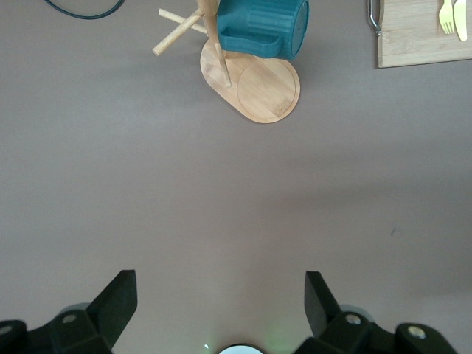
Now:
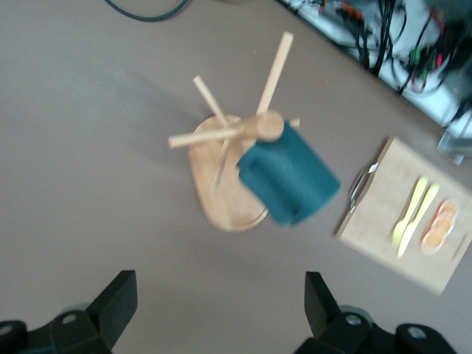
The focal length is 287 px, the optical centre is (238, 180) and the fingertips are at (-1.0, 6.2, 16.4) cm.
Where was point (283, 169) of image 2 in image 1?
[248, 18]
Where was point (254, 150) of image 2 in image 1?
[220, 21]
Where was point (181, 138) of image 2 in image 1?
[160, 45]
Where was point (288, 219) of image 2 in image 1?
[272, 49]
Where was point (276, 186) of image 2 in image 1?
[252, 34]
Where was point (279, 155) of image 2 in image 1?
[239, 10]
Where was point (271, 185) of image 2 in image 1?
[248, 36]
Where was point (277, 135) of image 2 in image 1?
out of view
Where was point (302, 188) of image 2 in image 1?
[270, 19]
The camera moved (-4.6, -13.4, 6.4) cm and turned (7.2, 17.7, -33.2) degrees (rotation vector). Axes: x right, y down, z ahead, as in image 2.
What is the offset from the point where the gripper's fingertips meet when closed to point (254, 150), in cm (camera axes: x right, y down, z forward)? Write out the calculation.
In image 1: (220, 21)
Lens distortion: small
With the camera's turn undone = (220, 21) rotated by (-7.2, -17.7, 33.2) degrees = (215, 52)
Disparity in y = 52 - 150 = -98 px
Pixels from centre = 52 - 180 = -128 px
Depth = (focal length * move down - pixels from centre * move ahead) / disparity = (287 * (-13.4) - (-128) * 6.4) / (-98) = (-3845.8 - (-819.2)) / (-98) = -3026.6 / (-98) = 30.9 cm
Right of the camera = (x - centre x) * depth / focal length = (254 - 238) * 30.9 / 287 = 1.7 cm
Down from the camera = (y - centre y) * depth / focal length = (150 - 180) * 30.9 / 287 = -3.2 cm
From the fingertips = (right, down, depth) - fingertips = (1.7, -3.2, 30.9) - (-1.0, 6.2, 16.4) = (2.7, -9.4, 14.5) cm
Between the fingers? no
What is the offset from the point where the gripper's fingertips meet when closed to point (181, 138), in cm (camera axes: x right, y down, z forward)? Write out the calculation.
In image 1: (160, 45)
Lens distortion: small
With the camera's turn undone = (160, 45) rotated by (-7.2, -17.7, 33.2) degrees = (152, 29)
Disparity in y = 29 - 138 = -109 px
Pixels from centre = 29 - 180 = -151 px
Depth = (focal length * move down - pixels from centre * move ahead) / disparity = (287 * (-13.4) - (-151) * 6.4) / (-109) = (-3845.8 - (-966.4)) / (-109) = -2879.4 / (-109) = 26.4 cm
Right of the camera = (x - centre x) * depth / focal length = (181 - 238) * 26.4 / 287 = -5.2 cm
Down from the camera = (y - centre y) * depth / focal length = (138 - 180) * 26.4 / 287 = -3.9 cm
From the fingertips = (right, down, depth) - fingertips = (-5.2, -3.9, 26.4) - (-1.0, 6.2, 16.4) = (-4.2, -10.1, 10.0) cm
Between the fingers? no
